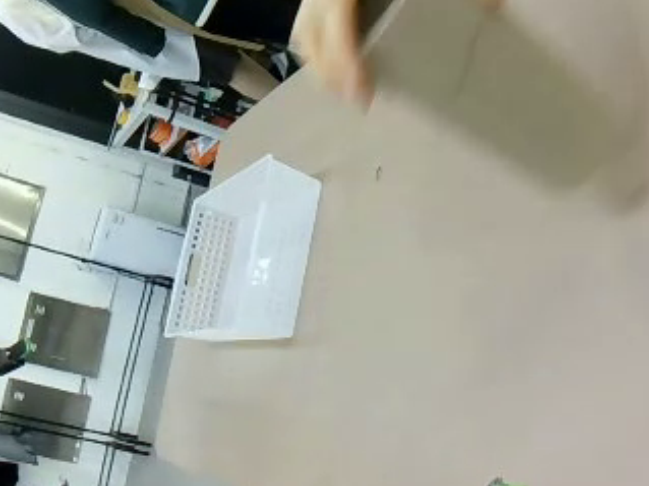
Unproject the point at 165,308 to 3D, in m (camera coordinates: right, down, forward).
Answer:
(-0.958, 0.392, 4.401)

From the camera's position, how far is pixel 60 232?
4194 millimetres

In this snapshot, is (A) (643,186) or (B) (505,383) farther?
(B) (505,383)

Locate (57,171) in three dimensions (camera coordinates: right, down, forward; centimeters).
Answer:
(-159.5, -44.1, 424.7)

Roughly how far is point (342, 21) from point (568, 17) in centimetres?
26.6

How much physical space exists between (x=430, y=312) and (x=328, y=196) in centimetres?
27.5

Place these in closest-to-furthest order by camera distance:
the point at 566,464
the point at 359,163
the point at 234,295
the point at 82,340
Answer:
the point at 566,464, the point at 359,163, the point at 234,295, the point at 82,340

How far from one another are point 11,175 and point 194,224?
348.4 cm

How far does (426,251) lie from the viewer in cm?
64.2

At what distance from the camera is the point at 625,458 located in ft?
1.299

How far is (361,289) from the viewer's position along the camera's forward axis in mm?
725

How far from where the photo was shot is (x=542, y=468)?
1.486 feet

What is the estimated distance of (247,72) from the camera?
272.0cm

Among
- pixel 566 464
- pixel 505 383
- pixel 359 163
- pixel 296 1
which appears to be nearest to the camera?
pixel 566 464

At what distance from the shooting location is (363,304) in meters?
0.713

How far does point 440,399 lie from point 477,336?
0.059 m

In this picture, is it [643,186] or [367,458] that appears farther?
[367,458]

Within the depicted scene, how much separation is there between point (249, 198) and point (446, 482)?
556mm

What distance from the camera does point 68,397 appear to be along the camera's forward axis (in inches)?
157.56

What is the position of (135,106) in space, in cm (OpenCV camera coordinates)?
(-85.0, -62.4, 324.7)

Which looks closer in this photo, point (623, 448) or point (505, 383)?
point (623, 448)

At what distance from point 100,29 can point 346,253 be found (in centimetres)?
170.1

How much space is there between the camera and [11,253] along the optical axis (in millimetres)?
4019
